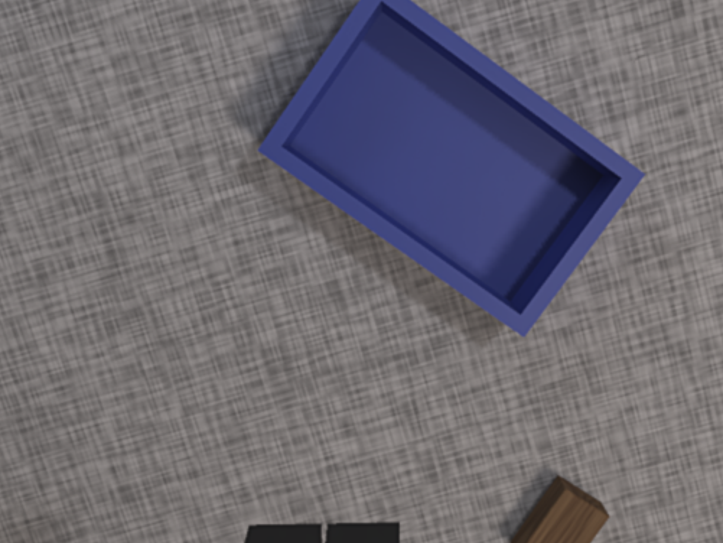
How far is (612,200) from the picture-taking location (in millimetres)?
337

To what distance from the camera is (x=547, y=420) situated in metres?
0.386

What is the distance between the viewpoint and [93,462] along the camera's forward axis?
0.396m

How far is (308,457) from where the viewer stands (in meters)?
0.392

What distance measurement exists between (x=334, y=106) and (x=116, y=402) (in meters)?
0.167

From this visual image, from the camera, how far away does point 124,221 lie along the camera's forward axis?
378 millimetres

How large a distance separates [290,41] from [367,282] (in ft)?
0.361

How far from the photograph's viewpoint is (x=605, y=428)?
1.266 feet

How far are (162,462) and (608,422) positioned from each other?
0.207 metres

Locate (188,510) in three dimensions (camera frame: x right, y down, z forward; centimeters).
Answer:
(-8.0, 11.1, 39.8)

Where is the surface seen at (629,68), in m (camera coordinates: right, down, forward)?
(0.117, -0.088, 0.360)

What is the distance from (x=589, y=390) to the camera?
1.258 feet

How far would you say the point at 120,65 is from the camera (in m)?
0.367
